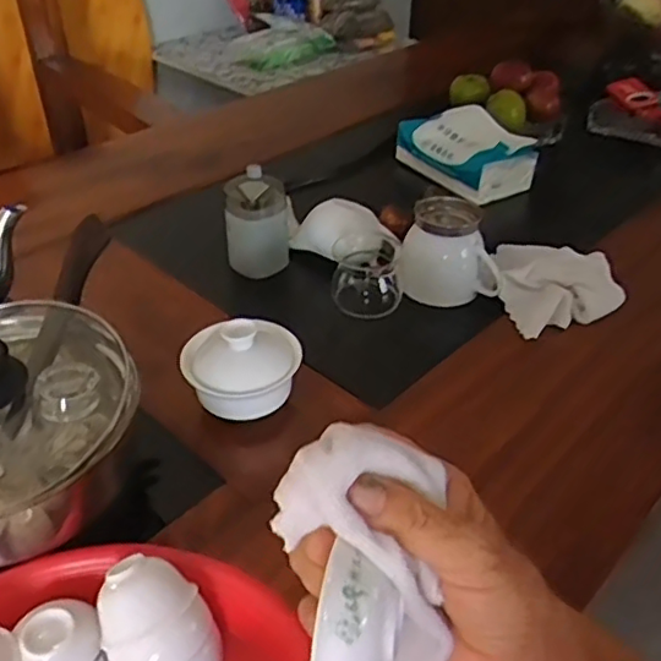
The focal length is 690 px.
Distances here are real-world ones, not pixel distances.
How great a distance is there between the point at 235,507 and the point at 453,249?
300 mm

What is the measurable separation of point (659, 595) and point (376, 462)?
126.7 centimetres

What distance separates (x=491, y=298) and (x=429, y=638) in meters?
0.40

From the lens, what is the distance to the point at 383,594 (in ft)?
0.83

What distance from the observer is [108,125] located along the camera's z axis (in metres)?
1.43

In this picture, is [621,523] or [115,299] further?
[115,299]

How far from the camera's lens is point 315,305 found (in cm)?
68.1

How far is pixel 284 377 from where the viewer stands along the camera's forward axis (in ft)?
1.62

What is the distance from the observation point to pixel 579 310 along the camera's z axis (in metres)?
0.60

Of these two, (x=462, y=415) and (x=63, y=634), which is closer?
(x=63, y=634)

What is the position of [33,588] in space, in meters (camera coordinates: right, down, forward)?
(-0.161, 0.140, 0.374)

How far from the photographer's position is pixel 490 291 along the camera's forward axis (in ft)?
2.04

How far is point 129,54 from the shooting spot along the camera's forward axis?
171.0 cm

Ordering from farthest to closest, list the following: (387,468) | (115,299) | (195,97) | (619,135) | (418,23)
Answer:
(418,23)
(195,97)
(619,135)
(115,299)
(387,468)

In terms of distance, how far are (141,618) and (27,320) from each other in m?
0.21

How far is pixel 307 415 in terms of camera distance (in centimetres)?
52.4

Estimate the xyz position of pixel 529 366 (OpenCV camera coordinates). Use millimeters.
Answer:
(158, 29, 549)

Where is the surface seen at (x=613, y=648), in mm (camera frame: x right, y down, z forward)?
(123, 138, 299)

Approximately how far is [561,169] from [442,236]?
45.9 cm

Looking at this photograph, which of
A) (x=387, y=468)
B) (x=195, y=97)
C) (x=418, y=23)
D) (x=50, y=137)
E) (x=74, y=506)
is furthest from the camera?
(x=418, y=23)

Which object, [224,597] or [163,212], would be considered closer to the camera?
[224,597]

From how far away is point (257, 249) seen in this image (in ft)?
2.13

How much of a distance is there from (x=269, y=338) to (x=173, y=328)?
12.1cm
